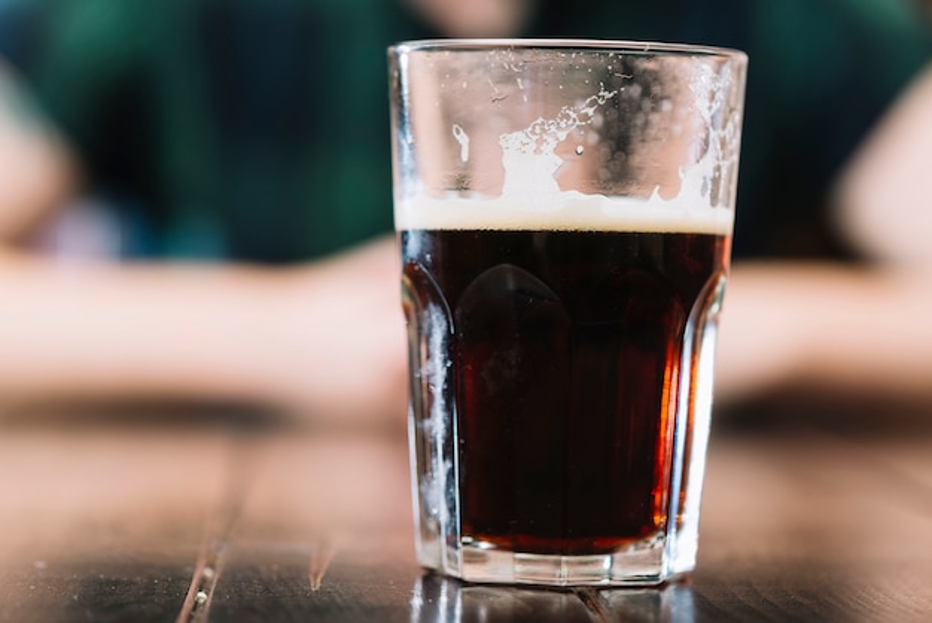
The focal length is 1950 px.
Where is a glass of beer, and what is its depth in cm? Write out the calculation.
Location: (563, 300)
Edge pixels: (554, 582), (567, 40)
Span in pixels = √((567 - 554)² + (582 - 40)²) = 542 px
Real span ≈ 14.0 cm
Depth = focal length · real span / span in pixels = 1950 · 14.0 / 542 = 50.4 cm
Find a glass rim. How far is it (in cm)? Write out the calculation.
Location: (567, 46)
Edge pixels: (389, 46), (746, 55)
Span in pixels = √((746 - 389)² + (55 - 46)²) = 357 px
Real span ≈ 9.1 cm
Depth = focal length · real span / span in pixels = 1950 · 9.1 / 357 = 49.7 cm
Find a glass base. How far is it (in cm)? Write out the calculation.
Location: (559, 567)
Edge pixels: (422, 564), (690, 567)
Span in pixels = √((690 - 422)² + (567 - 564)²) = 268 px
Real span ≈ 6.9 cm
Depth = focal length · real span / span in pixels = 1950 · 6.9 / 268 = 50.2 cm
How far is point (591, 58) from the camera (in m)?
0.49
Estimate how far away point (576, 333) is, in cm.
50.5
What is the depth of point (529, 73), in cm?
49.4
